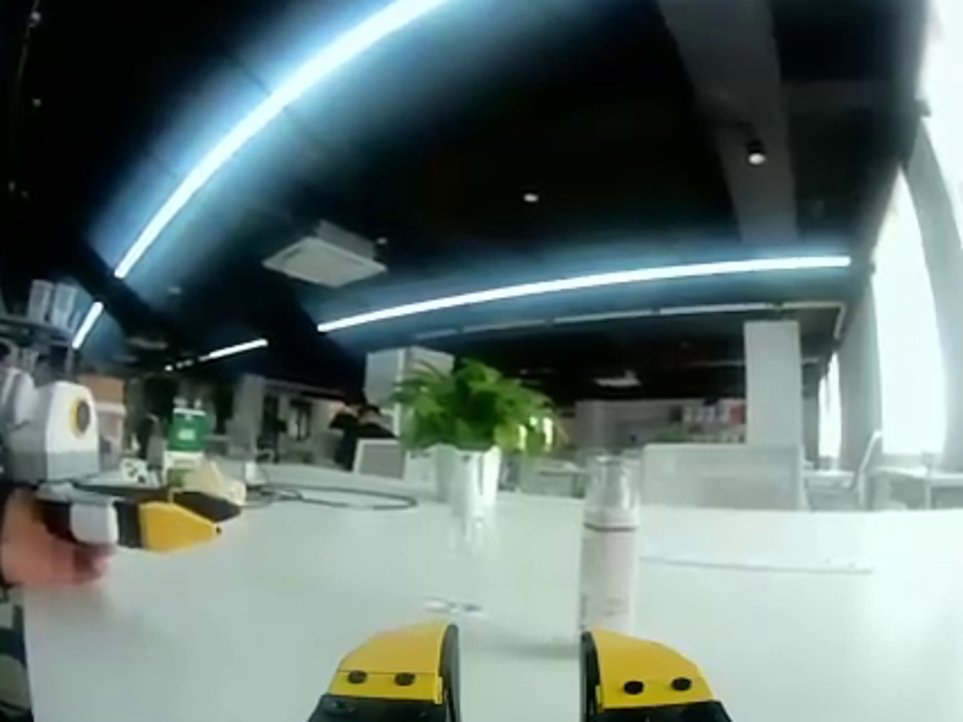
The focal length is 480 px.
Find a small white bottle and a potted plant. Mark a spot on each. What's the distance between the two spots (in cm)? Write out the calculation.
Small white bottle: at (614, 502), depth ≈ 27.2 cm
Potted plant: at (467, 411), depth ≈ 97.5 cm
Offset across the image ≈ 19.3 cm
Depth offset = 97.5 - 27.2 = 70.3 cm
Distance = √(offset across the image² + depth offset²) = √(19.3² + 70.3²) = 72.9 cm
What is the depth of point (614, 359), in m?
5.657
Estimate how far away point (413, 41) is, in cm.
188.6
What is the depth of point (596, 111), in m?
2.429
